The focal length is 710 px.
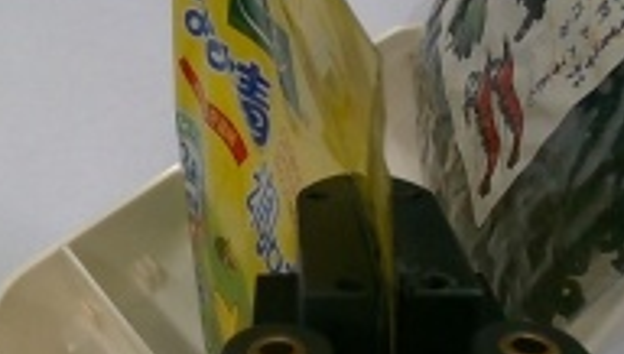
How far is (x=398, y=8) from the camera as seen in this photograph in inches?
15.75

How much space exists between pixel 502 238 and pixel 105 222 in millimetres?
134

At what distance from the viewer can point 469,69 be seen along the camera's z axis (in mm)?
226

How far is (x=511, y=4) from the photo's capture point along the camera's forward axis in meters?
0.20

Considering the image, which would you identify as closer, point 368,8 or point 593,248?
point 593,248

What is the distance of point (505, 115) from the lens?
0.659 ft

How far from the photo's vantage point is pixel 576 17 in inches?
6.83

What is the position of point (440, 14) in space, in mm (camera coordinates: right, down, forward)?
(48, -61, 268)

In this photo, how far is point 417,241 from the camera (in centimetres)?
9.0

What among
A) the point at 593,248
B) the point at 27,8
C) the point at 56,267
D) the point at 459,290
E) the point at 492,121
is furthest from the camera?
the point at 27,8

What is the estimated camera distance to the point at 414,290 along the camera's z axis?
78 mm

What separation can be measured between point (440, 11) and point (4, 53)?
22.2 cm

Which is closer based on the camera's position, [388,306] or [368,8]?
[388,306]

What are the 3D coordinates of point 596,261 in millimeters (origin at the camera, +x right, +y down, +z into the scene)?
(65, 19, 161)

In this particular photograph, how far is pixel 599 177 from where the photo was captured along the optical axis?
0.529 ft

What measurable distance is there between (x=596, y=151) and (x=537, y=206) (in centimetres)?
2.4

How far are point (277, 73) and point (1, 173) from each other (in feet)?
0.81
